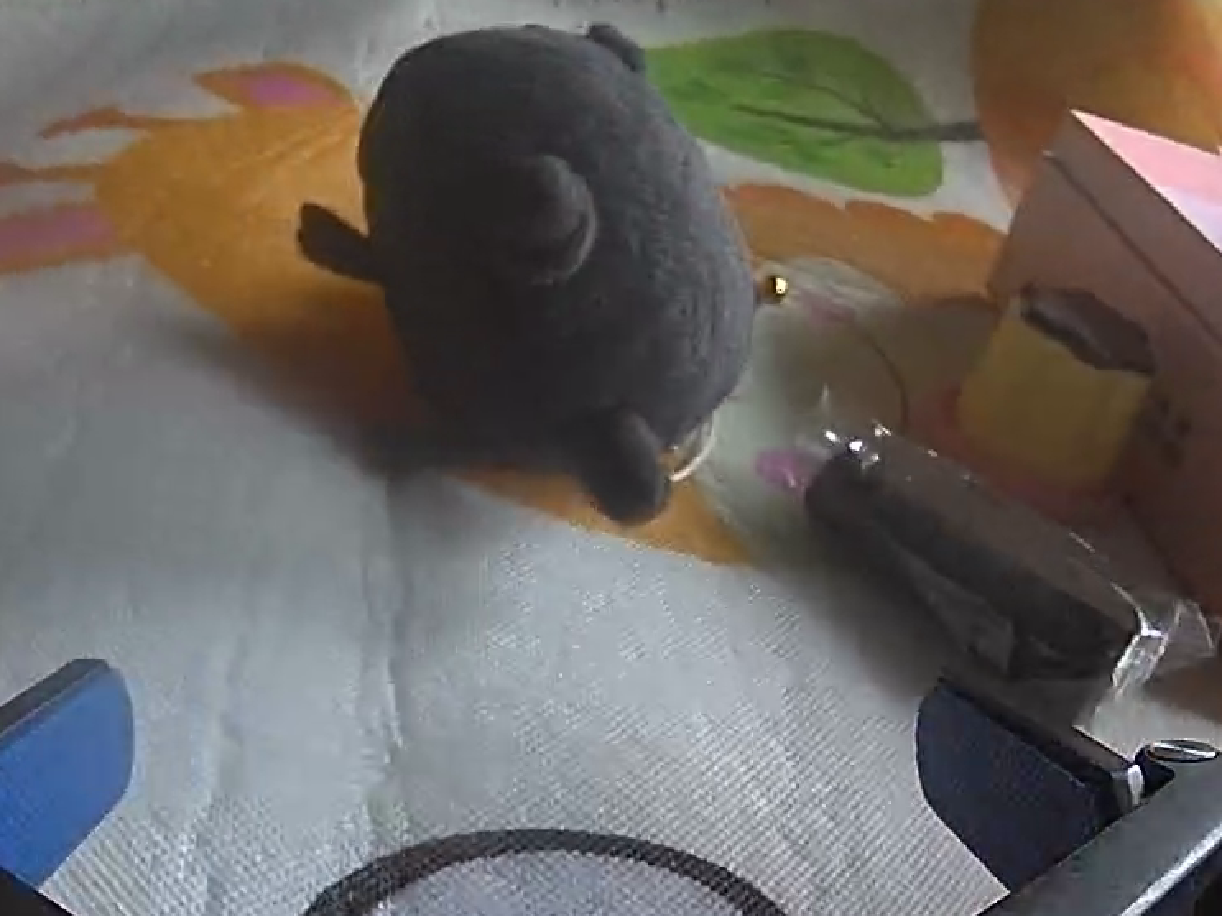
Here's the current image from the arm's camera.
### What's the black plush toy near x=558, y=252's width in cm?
6.6

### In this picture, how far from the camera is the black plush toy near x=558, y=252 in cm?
20.0

